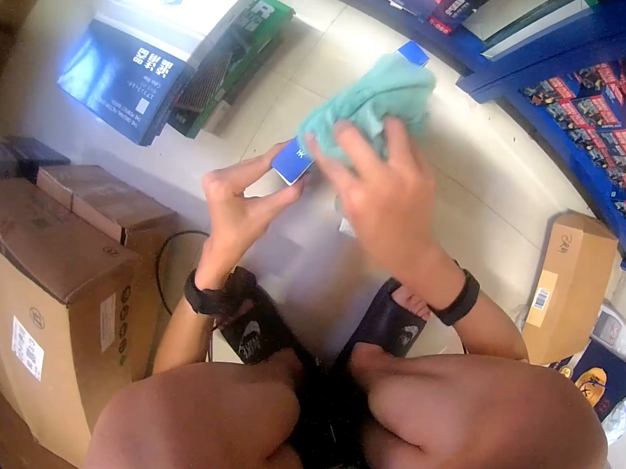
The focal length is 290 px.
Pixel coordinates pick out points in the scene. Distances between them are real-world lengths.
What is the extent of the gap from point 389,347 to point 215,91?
0.526 meters

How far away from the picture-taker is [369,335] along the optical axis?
524mm

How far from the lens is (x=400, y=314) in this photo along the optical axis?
493 millimetres

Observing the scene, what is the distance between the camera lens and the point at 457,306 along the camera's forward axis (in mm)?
281

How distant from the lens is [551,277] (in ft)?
1.562

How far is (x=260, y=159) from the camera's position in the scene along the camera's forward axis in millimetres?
273

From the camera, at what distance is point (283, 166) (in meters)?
0.276

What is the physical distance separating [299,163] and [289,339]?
386 mm

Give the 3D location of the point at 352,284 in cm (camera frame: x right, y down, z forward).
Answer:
(7.2, 9.1, 51.9)

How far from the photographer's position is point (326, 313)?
1.754ft

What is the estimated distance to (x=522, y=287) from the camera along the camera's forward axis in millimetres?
540

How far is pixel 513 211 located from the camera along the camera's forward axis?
20.34 inches

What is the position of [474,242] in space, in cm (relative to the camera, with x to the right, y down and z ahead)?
(33.9, 1.7, 53.7)

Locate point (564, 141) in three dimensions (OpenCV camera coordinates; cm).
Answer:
(50.3, -19.3, 38.9)

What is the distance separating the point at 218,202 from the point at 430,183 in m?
0.195

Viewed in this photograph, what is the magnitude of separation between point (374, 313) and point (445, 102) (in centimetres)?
44.2
